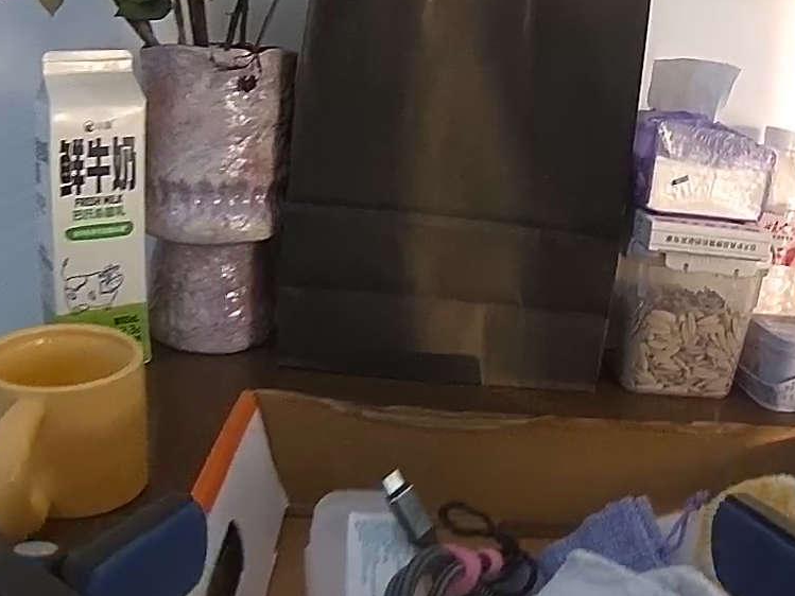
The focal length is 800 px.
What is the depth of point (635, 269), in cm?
61.9
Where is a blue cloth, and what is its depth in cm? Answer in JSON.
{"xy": [609, 531], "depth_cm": 29.7}
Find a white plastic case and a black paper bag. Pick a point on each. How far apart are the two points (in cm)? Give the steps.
White plastic case: at (349, 553), depth ~ 27.7 cm
Black paper bag: at (466, 172), depth ~ 59.1 cm
Gap in the image plane ~ 19.5 cm
Depth gap = 59.1 - 27.7 = 31.4 cm
Straight-line distance = sqrt(gap in the image plane**2 + depth gap**2) = sqrt(19.5**2 + 31.4**2) = 37.0 cm
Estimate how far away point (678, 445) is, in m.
0.411
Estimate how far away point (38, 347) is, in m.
0.412
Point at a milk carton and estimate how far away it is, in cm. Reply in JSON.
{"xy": [91, 193], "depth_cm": 51.7}
